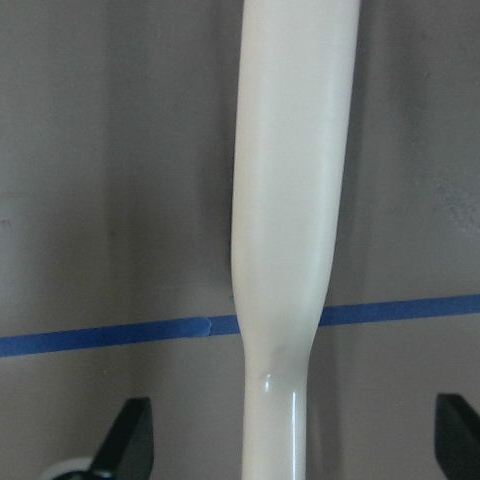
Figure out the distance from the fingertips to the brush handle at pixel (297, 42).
about 12.1 cm

